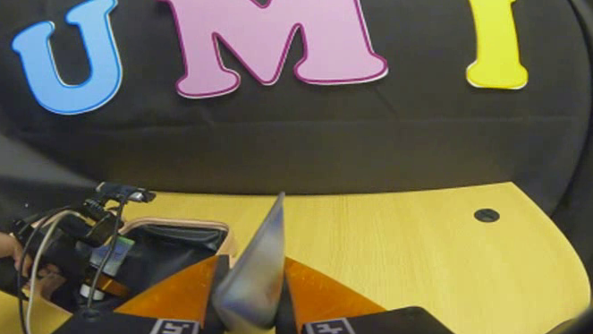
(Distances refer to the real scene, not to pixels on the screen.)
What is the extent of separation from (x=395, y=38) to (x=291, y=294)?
0.475m

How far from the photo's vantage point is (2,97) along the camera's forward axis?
0.440 metres

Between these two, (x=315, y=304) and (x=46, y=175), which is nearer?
(x=315, y=304)

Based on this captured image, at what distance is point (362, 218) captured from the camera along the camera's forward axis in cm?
54.9

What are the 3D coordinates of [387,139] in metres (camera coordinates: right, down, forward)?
(0.178, -0.058, 0.532)

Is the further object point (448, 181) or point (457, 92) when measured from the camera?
point (448, 181)

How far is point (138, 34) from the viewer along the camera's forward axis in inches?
16.99

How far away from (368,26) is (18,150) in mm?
955

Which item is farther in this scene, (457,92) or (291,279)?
(457,92)

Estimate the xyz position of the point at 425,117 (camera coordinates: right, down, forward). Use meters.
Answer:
(0.250, -0.100, 0.502)

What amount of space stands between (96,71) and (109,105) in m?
0.094

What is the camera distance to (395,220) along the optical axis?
52.8 centimetres

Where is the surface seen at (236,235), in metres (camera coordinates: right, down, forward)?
(-0.111, 0.152, 0.527)

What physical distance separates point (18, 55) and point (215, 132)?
1.976ft

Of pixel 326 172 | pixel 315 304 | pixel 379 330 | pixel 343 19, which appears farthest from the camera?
pixel 326 172

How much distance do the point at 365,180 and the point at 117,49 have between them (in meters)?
0.601

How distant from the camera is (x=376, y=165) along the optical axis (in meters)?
0.570

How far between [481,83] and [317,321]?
573mm

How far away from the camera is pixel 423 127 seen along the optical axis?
514 millimetres

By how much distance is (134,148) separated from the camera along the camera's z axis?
1.884 feet

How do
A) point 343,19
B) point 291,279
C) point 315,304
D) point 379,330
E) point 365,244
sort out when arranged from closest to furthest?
point 379,330, point 315,304, point 291,279, point 343,19, point 365,244

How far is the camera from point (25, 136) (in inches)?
20.54

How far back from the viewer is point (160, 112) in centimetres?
52.0
